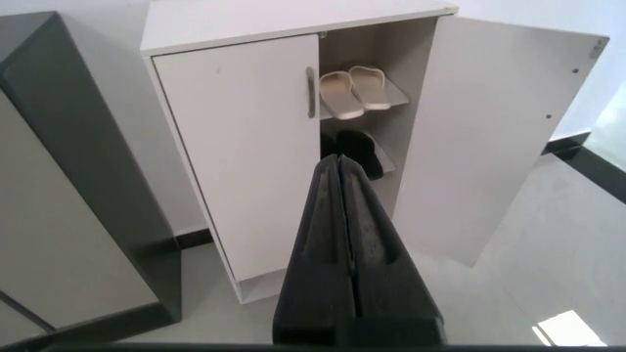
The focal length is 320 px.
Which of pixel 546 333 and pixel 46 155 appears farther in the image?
pixel 546 333

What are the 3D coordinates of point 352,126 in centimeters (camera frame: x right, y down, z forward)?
(12.3, -16.4, 97.2)

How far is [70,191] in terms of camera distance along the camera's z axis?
0.56 m

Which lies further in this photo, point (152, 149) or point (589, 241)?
point (589, 241)

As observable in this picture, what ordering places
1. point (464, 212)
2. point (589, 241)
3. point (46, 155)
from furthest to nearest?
point (589, 241)
point (464, 212)
point (46, 155)

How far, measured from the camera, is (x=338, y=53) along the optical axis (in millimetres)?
829

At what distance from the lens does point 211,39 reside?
0.47 m

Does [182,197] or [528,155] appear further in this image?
[182,197]

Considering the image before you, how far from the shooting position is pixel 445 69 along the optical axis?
24.38 inches

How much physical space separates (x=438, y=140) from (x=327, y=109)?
25.9 cm

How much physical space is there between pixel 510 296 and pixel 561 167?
730 mm

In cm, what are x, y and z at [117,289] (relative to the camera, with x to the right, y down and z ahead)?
(-46.4, 26.2, 75.6)

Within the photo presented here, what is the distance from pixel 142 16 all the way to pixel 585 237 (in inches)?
60.66

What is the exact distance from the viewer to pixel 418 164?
2.531 feet

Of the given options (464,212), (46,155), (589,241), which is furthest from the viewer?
(589,241)

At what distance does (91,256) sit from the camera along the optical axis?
0.67 meters

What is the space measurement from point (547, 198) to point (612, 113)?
0.63m

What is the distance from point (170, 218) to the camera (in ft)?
3.36

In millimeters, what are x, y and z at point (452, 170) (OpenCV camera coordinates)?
(325, -23, 736)

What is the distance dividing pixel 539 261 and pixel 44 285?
1409 mm

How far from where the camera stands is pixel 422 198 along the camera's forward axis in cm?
82.5

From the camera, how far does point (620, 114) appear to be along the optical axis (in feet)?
4.69

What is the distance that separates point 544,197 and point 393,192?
0.80 metres
